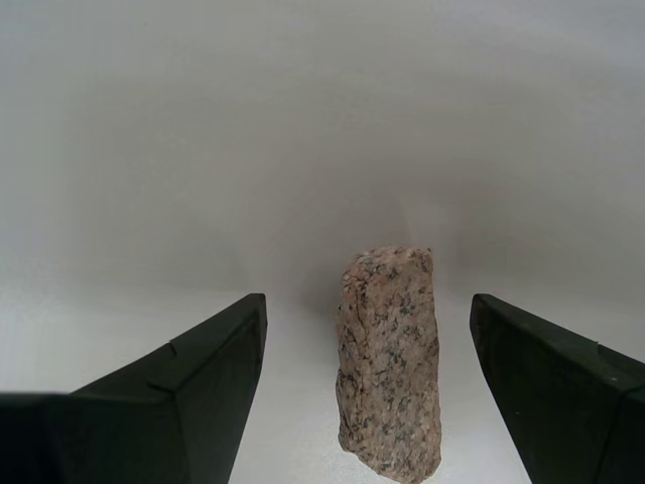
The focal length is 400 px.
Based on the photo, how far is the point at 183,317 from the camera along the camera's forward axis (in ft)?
0.415

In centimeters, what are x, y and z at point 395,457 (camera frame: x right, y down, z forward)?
(1.4, 4.4, 8.3)

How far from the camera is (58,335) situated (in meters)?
0.126

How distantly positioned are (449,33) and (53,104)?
0.126m

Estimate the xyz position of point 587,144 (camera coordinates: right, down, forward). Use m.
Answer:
(0.083, -0.033, 0.127)

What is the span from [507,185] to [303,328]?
8.0cm

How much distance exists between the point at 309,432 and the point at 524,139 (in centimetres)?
11.7

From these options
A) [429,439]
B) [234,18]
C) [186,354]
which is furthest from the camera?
[234,18]

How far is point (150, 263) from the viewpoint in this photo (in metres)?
0.125

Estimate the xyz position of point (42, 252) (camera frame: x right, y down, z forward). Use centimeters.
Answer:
(-9.1, 0.2, 12.5)

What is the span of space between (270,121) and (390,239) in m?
0.053

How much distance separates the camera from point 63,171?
124mm

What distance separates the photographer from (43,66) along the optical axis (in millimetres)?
122

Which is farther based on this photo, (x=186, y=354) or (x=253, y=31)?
(x=253, y=31)

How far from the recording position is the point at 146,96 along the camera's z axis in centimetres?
12.3

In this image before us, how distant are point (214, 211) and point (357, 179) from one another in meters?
0.046

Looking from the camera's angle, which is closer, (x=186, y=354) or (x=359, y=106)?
(x=186, y=354)

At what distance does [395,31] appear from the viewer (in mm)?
124

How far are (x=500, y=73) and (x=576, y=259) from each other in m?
0.065

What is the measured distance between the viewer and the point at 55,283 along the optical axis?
0.410ft

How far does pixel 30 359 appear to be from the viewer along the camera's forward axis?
0.413 feet

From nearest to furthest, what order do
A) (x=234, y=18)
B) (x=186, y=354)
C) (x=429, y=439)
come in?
(x=186, y=354), (x=429, y=439), (x=234, y=18)
